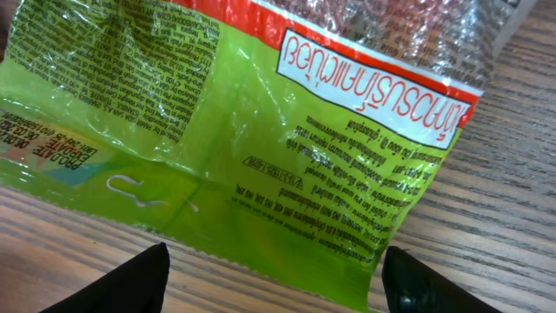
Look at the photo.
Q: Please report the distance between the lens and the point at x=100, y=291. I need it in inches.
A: 2.4 inches
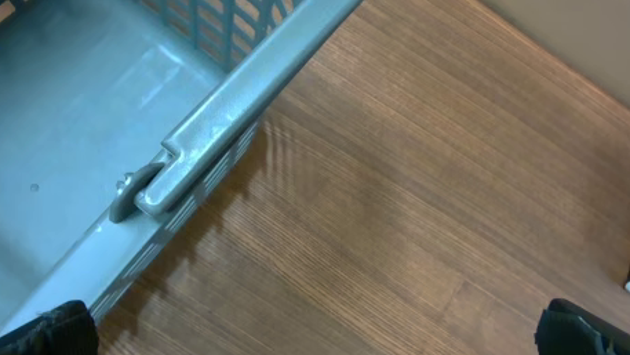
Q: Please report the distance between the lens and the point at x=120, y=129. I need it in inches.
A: 15.4 inches
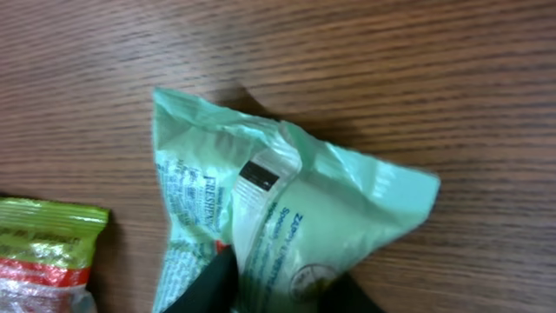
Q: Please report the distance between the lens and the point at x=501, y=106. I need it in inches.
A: 3.0 inches
